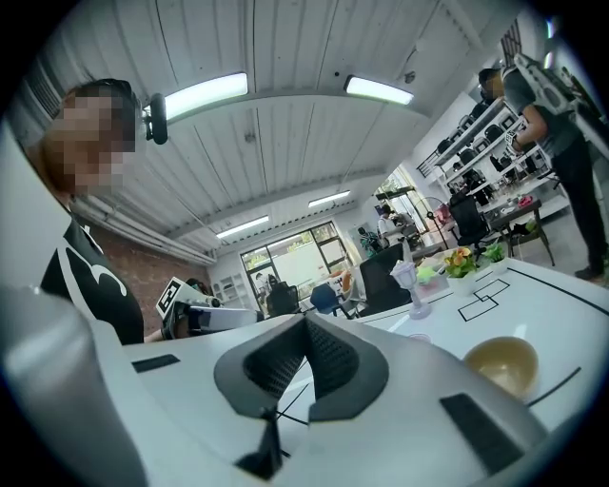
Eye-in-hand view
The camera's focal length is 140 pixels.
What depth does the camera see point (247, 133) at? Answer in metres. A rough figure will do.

1.50 metres

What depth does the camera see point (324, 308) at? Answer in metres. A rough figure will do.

2.11 metres

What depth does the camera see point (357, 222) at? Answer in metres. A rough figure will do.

4.60 metres

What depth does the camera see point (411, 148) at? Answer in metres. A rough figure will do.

2.57 metres

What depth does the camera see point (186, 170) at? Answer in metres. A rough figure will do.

1.51 metres

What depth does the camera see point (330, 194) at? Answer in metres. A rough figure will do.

3.65 metres

